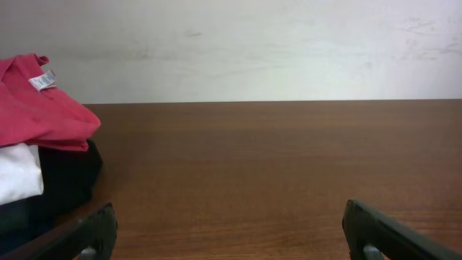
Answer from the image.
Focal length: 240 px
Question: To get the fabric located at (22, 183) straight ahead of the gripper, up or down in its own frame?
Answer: down

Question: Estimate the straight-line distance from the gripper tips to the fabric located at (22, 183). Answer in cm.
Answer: ~25.7 cm

